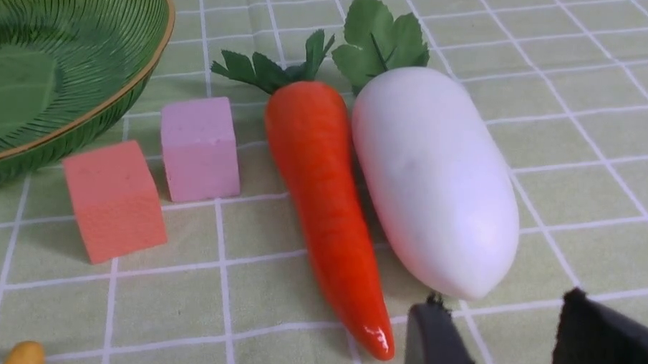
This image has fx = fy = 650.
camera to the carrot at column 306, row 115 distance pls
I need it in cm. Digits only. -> 32.9
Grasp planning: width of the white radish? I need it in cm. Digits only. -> 6.0
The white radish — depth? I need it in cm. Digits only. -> 28.1
